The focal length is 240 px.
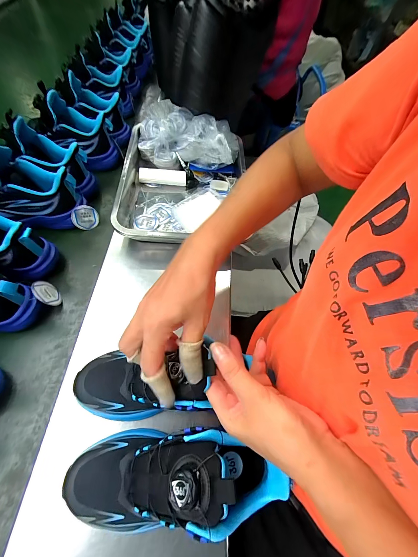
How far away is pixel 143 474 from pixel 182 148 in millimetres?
574

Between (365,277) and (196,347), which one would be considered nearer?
(365,277)

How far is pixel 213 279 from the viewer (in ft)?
0.715

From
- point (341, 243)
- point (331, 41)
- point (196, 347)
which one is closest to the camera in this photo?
point (341, 243)

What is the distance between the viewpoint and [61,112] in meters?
0.547

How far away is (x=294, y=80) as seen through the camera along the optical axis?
966 mm

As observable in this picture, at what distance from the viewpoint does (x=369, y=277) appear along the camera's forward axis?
0.150m

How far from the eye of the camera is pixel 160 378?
0.708 ft

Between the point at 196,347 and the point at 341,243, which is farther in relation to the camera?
the point at 196,347

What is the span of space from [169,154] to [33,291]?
40.0cm

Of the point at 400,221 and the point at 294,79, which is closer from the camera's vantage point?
the point at 400,221

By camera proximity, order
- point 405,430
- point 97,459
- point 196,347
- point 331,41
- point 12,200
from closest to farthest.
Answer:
point 405,430, point 196,347, point 97,459, point 12,200, point 331,41

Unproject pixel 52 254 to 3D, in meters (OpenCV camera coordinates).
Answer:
(-0.272, -0.041, 0.413)

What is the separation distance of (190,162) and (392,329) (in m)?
0.534

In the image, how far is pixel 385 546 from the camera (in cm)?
14.1

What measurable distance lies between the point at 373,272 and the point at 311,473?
0.142 metres

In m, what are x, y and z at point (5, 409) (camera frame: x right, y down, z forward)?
(-0.281, 0.181, 0.328)

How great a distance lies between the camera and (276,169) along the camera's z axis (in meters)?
0.268

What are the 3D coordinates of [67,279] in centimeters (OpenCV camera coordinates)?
(-26.2, 0.1, 43.9)

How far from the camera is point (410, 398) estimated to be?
12.7 centimetres

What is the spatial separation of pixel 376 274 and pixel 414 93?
0.122m

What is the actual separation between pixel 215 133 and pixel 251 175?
0.337 metres

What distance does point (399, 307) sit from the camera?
14.3 centimetres
